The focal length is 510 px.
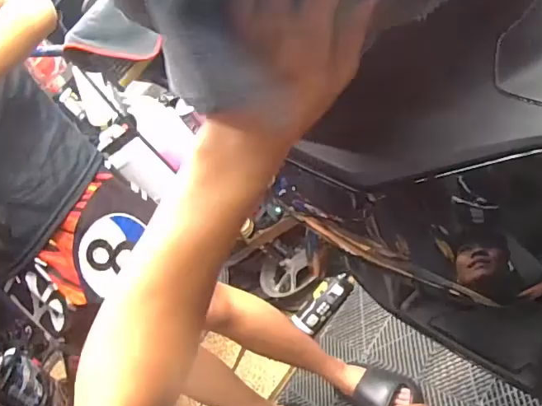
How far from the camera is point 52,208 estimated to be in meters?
0.81

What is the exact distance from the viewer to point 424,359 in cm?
117.8

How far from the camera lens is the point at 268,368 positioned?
1.62m

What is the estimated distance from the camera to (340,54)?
0.970 feet

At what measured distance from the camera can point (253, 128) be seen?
30.7 centimetres

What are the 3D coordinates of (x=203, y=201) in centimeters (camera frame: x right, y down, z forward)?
(-4.3, 0.0, 32.3)

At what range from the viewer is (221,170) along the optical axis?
0.32 meters

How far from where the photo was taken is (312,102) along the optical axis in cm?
30.9

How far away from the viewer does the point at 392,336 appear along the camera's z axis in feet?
4.22

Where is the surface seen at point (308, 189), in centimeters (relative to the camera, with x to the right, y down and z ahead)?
(5.1, -1.8, 68.1)

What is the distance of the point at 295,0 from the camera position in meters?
0.26
